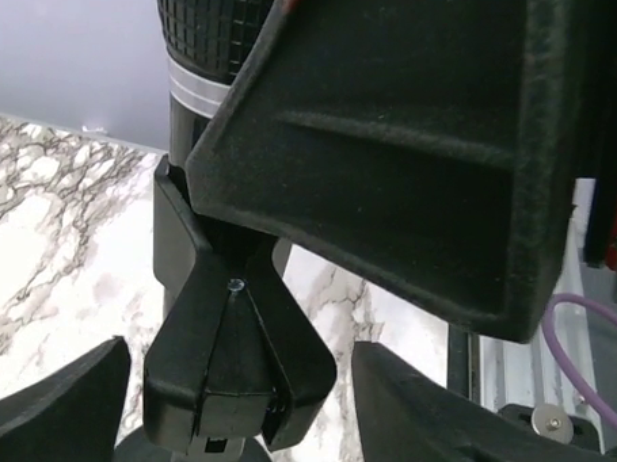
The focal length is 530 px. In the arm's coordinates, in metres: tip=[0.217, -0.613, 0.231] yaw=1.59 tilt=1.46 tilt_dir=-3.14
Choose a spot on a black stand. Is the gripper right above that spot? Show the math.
Black stand: at (240, 367)
Where the gripper would land: (244, 356)
Offset right in the image: about -0.003 m
Offset up in the image: about -0.020 m
Image right, in the arm's axes = (cos(yaw), sin(yaw)) = (cos(1.59), sin(1.59)) = (-0.019, 1.000)
Image up, in the arm's axes = (-sin(yaw), cos(yaw)) = (-1.000, -0.019)
Move = offset right * image right + offset up * image up = -0.003 * (-0.019, 1.000) + (-0.020) * (-1.000, -0.019) = (0.020, -0.003) m
Target = tip + move = (0.217, -0.613) + (0.020, -0.003) = (0.237, -0.616) m
Length of the move = sqrt(0.020^2 + (-0.003)^2) = 0.02022 m
Lined up (within 0.02 m)? 0.02022 >= 0.02, so no
